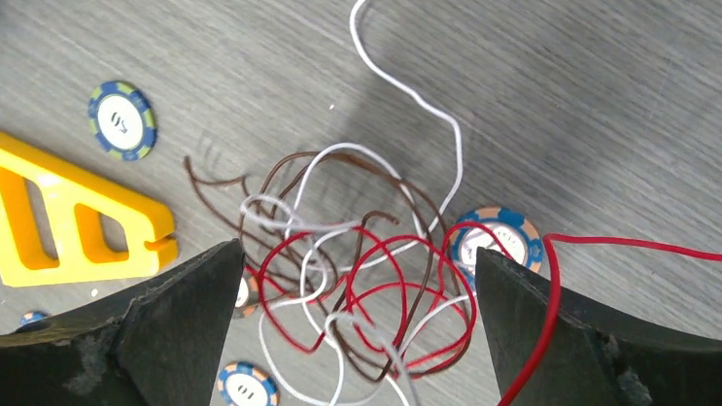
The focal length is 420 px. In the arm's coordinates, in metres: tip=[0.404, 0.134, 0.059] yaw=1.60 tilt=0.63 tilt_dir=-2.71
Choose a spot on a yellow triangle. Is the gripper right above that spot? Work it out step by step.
Yellow triangle: pixel (3, 161)
Where the gripper would land: (384, 215)
Offset right in the picture ~ -0.209 m
Offset up in the picture ~ 0.014 m
Picture right, in the arm's axes = (cos(yaw), sin(yaw)) = (cos(1.60), sin(1.60)) = (-0.029, 1.000)
Picture up, in the arm's axes = (-sin(yaw), cos(yaw)) = (-1.000, -0.029)
Move = offset right * picture right + offset up * picture up = -0.209 * (-0.029, 1.000) + 0.014 * (-1.000, -0.029) = (-0.008, -0.209) m
New position = tip + move = (0.404, 0.134) + (-0.008, -0.209) = (0.396, -0.075) m
Distance to move = sqrt((-0.008)**2 + (-0.209)**2) = 0.209 m
Lined up (within 0.02 m)? 0.209 >= 0.02, so no
